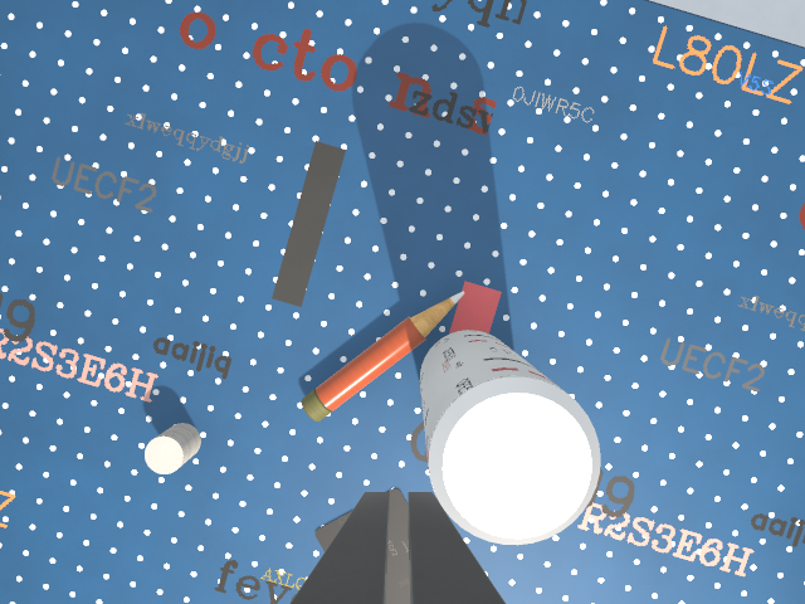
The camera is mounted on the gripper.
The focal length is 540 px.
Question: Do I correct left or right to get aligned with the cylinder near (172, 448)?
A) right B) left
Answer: B

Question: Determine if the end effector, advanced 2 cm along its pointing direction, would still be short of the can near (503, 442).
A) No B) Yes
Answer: B

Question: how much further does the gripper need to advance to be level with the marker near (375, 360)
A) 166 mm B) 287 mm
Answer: A

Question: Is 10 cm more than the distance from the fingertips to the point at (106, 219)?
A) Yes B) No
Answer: B

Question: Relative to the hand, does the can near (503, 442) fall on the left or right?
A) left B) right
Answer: B

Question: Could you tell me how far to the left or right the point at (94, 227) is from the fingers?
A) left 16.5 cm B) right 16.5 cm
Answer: A

